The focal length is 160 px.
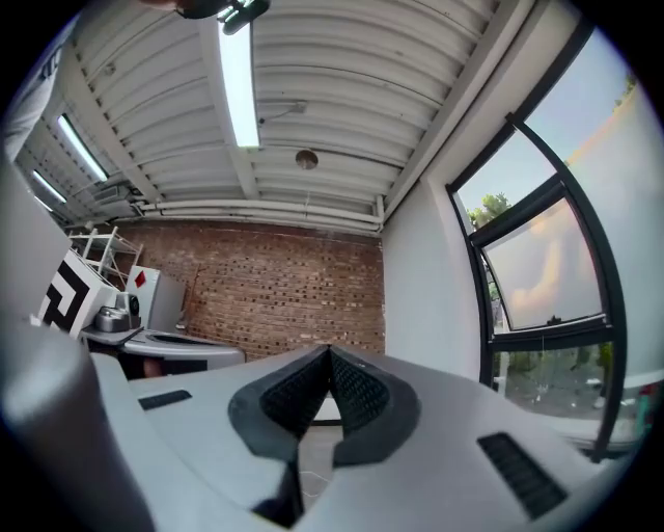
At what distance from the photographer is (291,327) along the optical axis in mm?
1659

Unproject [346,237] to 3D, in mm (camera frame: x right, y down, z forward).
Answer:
(188, -416, 2176)

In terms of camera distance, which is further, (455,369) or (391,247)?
(391,247)

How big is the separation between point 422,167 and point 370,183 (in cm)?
64.6

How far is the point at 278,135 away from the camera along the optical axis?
1230mm

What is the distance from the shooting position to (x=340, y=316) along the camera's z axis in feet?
5.900

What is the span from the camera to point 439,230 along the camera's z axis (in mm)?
1153

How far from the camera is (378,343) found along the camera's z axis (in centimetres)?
176.0

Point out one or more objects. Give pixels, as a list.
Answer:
- window (540,269)

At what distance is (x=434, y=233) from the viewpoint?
1.214 meters

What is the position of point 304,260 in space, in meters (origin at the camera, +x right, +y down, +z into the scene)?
(-0.356, -0.084, 1.958)

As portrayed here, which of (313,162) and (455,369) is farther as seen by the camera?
(313,162)

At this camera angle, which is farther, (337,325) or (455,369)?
(337,325)

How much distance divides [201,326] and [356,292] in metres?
1.928

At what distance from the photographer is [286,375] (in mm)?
67

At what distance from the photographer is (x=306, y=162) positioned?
1.145 m

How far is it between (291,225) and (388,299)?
1.617 m

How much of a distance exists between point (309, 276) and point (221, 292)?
1.096m
